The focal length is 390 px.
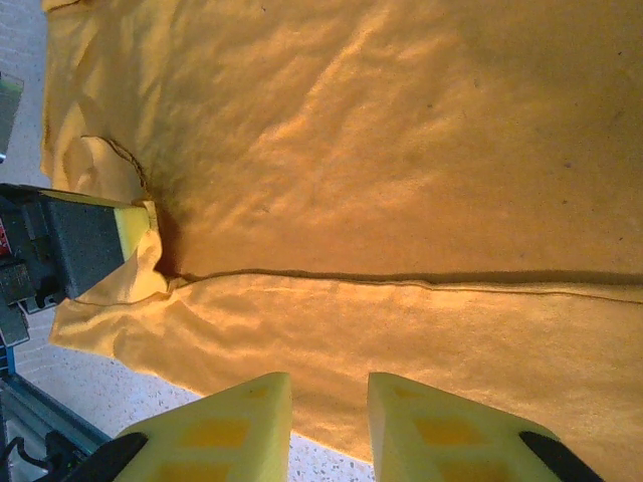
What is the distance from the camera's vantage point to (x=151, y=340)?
34.9 cm

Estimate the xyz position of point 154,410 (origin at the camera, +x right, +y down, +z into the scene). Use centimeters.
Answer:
(-15.5, 15.2, 35.9)

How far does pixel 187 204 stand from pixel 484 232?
21.6cm

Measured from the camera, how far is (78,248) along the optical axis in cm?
21.6

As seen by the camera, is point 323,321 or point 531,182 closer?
point 531,182

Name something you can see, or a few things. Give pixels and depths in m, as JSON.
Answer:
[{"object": "t-shirt", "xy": [402, 151], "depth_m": 0.193}]

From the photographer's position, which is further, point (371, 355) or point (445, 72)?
point (371, 355)

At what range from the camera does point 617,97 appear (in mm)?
142

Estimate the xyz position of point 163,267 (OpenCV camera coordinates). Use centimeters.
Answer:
(-13.2, 1.9, 32.3)

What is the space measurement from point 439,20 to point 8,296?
0.24 m

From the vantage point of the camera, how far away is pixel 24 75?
46.6 cm

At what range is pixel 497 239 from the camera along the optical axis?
0.17 metres

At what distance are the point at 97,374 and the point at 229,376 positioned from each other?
0.23 m

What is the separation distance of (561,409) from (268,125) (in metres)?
0.21

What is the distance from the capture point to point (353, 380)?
223 mm

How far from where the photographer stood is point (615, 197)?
0.475ft

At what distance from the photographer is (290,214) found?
238 millimetres

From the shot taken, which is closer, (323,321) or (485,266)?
(485,266)
